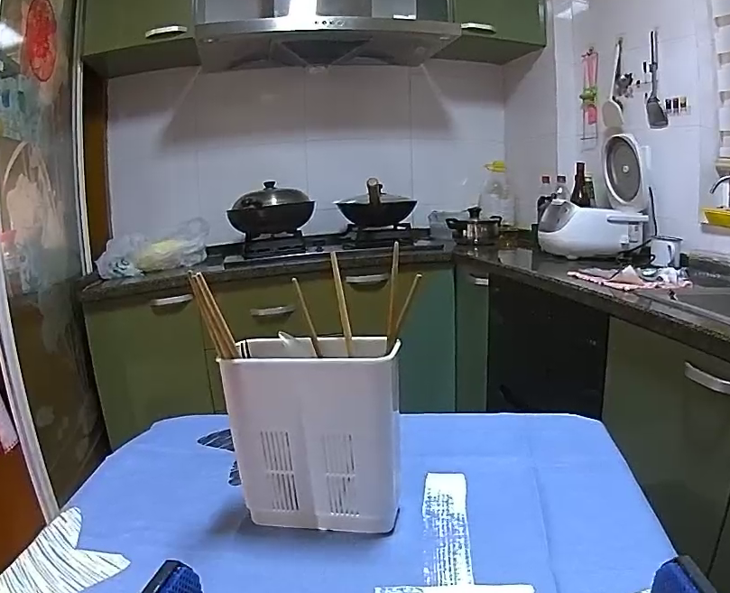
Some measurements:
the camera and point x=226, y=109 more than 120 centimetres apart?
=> Yes.
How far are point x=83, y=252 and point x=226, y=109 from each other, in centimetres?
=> Roughly 81.3 centimetres.
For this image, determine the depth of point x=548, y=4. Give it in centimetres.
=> Roughly 196.5 centimetres.
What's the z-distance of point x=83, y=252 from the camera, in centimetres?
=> Roughly 183.2 centimetres.
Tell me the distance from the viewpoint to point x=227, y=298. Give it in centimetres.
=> Roughly 177.7 centimetres.
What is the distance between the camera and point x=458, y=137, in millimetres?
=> Roughly 2404 millimetres.
